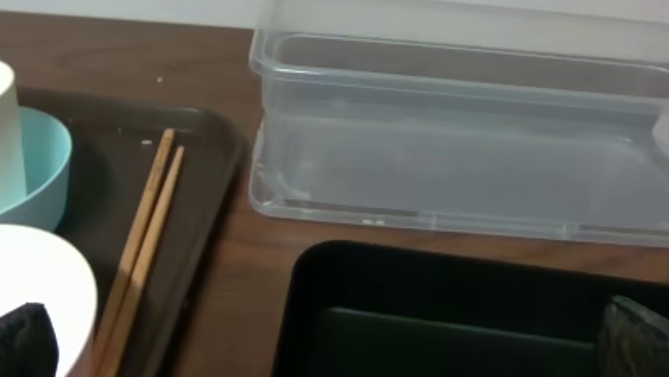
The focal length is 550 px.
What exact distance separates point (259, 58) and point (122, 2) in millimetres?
353

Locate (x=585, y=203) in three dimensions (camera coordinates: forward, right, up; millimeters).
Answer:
(377, 169, -10)

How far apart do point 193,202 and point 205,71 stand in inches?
7.37

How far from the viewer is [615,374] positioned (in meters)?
0.094

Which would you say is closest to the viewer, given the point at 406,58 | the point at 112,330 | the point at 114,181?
the point at 112,330

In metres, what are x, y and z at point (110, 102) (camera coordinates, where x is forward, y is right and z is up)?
(0.422, -0.177, 0.068)

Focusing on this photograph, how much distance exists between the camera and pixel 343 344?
283mm

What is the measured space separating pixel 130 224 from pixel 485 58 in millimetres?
274

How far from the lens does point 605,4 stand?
561 millimetres

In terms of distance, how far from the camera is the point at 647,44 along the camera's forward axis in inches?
16.41

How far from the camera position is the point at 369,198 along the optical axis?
357 millimetres

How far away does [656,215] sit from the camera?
37.6 cm

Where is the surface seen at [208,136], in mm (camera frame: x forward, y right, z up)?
(411, -95, 40)

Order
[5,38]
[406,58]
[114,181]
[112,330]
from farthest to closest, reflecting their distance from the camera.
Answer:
[5,38] > [406,58] > [114,181] > [112,330]

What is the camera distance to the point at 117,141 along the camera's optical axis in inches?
15.59

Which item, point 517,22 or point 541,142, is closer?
point 541,142

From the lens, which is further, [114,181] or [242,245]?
[114,181]

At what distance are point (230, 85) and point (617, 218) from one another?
321mm

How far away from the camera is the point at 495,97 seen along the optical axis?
0.289 m

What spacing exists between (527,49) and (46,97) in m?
0.377

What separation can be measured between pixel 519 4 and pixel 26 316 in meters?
0.571

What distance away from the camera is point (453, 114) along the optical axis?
30.5 centimetres

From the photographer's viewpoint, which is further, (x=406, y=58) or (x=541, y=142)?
(x=406, y=58)
